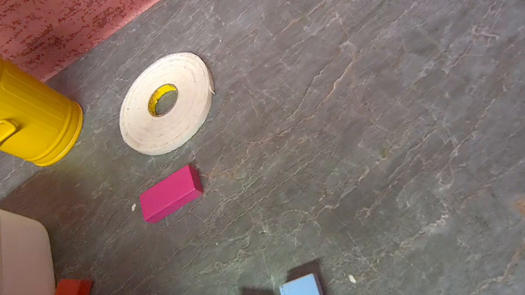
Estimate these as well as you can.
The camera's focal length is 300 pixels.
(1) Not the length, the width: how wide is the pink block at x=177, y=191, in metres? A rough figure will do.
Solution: 0.03 metres
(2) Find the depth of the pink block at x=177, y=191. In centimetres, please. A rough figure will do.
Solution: 29 centimetres
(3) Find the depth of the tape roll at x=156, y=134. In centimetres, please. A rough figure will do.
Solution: 33 centimetres
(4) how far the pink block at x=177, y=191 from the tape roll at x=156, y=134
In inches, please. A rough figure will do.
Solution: 3 inches
